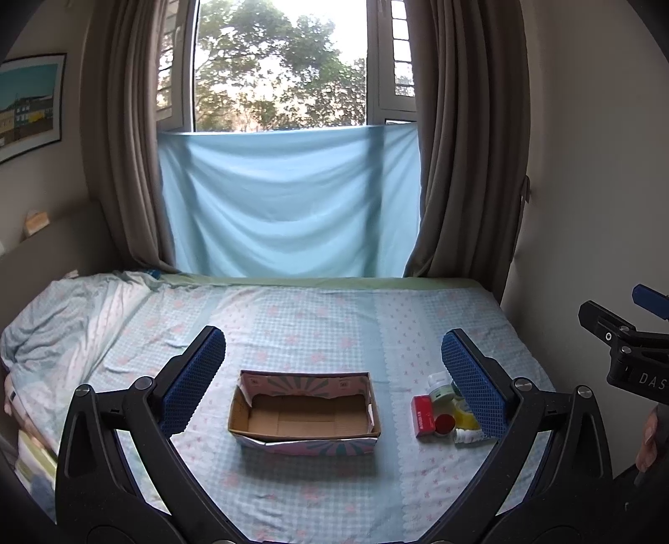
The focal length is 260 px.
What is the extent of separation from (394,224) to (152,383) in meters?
1.20

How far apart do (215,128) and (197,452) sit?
1.27 meters

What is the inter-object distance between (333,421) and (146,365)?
0.62 m

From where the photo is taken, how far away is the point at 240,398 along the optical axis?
508 millimetres

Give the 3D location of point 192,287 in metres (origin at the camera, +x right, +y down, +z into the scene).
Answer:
(-0.627, 0.137, 1.004)

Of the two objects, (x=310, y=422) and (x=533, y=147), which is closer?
(x=310, y=422)

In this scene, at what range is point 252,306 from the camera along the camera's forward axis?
0.92m

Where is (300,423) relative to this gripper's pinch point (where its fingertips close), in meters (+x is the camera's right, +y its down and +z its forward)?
(-0.085, 0.370, 0.397)

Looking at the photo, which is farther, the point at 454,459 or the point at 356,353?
the point at 356,353

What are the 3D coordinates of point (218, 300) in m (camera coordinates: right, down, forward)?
(-0.464, 0.173, 0.940)

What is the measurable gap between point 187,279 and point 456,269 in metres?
1.24

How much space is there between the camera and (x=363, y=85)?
960 millimetres

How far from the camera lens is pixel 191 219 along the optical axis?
3.950 feet

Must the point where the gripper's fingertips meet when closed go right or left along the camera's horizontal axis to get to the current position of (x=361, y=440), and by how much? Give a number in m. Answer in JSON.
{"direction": "right", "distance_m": 0.053}

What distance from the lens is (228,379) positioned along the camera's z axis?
24.77 inches

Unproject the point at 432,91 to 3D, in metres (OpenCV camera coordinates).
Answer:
(0.361, -0.613, 0.769)

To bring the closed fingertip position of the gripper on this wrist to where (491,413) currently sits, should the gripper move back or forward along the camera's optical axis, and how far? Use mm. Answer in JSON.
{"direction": "back", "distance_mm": 65}

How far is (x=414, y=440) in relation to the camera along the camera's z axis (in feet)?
1.56

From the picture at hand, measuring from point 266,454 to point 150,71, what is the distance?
1.47 metres

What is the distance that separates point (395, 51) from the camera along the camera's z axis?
33.49 inches

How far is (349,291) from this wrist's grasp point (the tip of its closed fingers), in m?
0.88

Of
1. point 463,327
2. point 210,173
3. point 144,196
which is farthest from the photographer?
point 210,173

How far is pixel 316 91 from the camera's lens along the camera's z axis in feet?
3.20

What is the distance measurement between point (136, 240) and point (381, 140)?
4.080 ft

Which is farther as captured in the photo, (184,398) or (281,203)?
(281,203)

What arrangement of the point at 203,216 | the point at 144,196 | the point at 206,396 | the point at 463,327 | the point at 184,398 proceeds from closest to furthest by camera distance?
the point at 184,398
the point at 206,396
the point at 463,327
the point at 144,196
the point at 203,216

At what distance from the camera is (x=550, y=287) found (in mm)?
735
